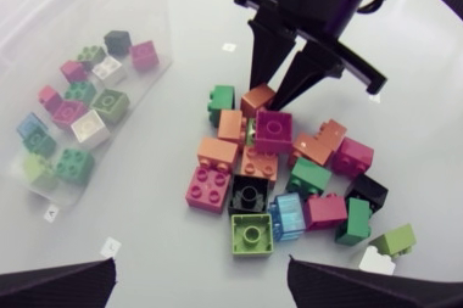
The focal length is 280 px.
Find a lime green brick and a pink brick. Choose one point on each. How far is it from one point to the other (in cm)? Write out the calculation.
Lime green brick: at (251, 225), depth ≈ 22.2 cm
Pink brick: at (205, 196), depth ≈ 23.0 cm
Difference in the image plane ≈ 4.5 cm
Depth difference = 23.0 - 22.2 = 0.8 cm
Straight-line distance = √(difference in the image plane² + depth difference²) = √(4.5² + 0.8²) = 4.6 cm
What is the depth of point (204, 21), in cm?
35.4
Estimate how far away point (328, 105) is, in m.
0.274
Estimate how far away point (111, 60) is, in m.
0.217
